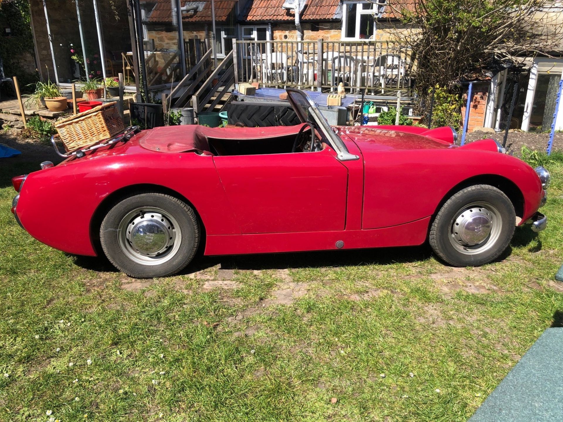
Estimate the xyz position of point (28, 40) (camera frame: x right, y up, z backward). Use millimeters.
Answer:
(-8044, 5434, -14514)

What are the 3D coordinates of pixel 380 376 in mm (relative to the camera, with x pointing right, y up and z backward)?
(560, -943, -2590)

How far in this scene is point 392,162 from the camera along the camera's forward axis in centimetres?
356

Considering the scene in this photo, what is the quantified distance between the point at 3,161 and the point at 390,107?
326 inches

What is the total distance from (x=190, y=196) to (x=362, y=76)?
32.4ft

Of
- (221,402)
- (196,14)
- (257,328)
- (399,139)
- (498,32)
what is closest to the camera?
(221,402)

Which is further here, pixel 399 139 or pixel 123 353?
pixel 399 139

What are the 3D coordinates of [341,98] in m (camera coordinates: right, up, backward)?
(1.45, 2.72, -10.98)

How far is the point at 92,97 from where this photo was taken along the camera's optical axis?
1142 centimetres

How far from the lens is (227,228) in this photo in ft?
11.7

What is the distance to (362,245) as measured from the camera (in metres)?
3.70

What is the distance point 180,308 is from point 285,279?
2.91 ft

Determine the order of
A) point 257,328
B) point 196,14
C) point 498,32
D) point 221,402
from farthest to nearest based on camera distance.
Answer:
point 196,14 > point 498,32 > point 257,328 > point 221,402

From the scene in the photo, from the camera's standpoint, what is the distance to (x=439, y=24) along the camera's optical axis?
32.7 feet

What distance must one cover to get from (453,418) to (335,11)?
15196 millimetres

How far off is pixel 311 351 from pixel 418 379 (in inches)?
25.3

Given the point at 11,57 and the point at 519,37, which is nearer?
the point at 519,37

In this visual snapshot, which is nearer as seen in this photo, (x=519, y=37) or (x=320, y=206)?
(x=320, y=206)

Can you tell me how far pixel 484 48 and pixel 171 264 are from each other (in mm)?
9246

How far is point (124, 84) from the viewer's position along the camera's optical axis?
13210 millimetres

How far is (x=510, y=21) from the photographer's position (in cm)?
976

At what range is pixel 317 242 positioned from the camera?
3.66m

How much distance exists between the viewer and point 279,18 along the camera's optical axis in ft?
52.1
